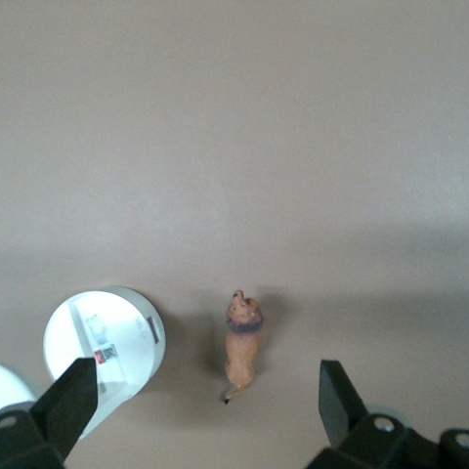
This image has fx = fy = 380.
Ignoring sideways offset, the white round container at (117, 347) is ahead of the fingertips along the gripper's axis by 21 cm.
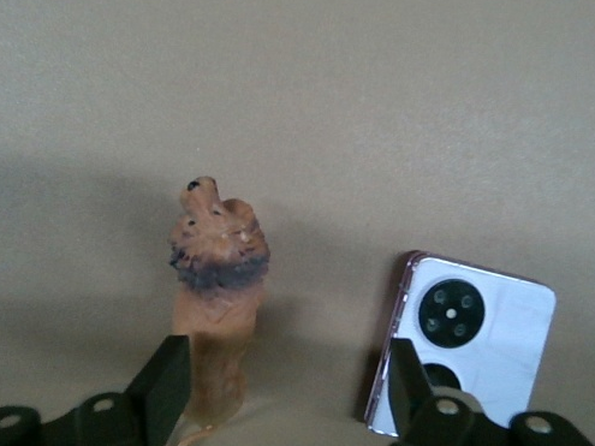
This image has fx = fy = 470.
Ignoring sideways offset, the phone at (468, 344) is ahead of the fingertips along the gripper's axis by 4 cm.
